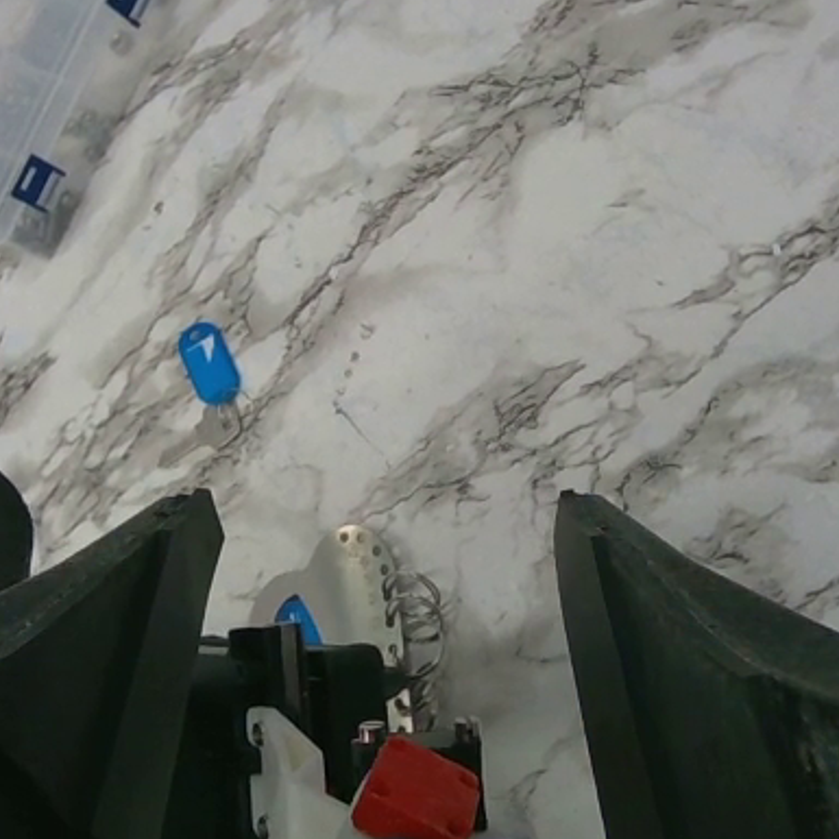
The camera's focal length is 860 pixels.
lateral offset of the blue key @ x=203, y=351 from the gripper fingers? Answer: Left: 9.5cm.
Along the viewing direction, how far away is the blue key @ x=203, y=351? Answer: 41.8cm.
